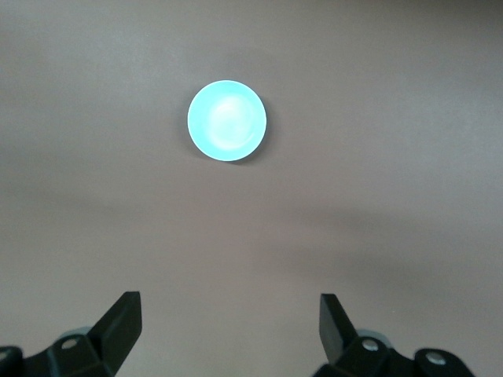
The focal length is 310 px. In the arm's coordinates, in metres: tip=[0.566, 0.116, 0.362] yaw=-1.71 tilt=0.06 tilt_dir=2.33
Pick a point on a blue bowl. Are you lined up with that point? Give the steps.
Blue bowl: at (225, 119)
Spot straight below the gripper: (253, 189)
Offset right in the picture ≈ -0.043 m
Offset up in the picture ≈ 0.118 m
Picture right, in the arm's axes = (cos(yaw), sin(yaw)) = (cos(-1.71), sin(-1.71)) = (-0.139, -0.990)
Picture up, in the arm's axes = (-sin(yaw), cos(yaw)) = (0.990, -0.139)
Move = offset right · picture right + offset up · picture up = -0.043 · (-0.139, -0.990) + 0.118 · (0.990, -0.139) = (0.123, 0.026) m
Target = tip + move = (0.566, 0.116) + (0.123, 0.026) = (0.689, 0.142) m
Length of the move = √(0.123² + 0.026²) = 0.126 m
Lined up (within 0.02 m)? 0.126 ≥ 0.02, so no
